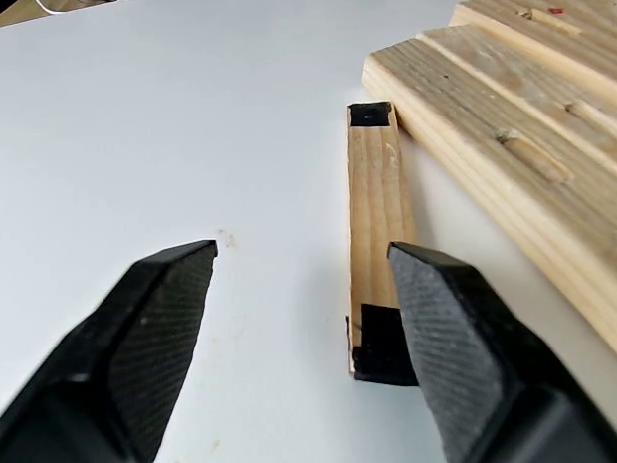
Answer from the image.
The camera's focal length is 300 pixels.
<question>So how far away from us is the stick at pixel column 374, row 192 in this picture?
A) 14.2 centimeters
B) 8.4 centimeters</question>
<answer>A)</answer>
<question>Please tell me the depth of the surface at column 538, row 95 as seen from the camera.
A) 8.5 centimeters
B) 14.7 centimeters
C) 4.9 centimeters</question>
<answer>B)</answer>
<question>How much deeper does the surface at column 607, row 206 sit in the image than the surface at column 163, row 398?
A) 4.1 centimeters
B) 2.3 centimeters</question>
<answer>A)</answer>
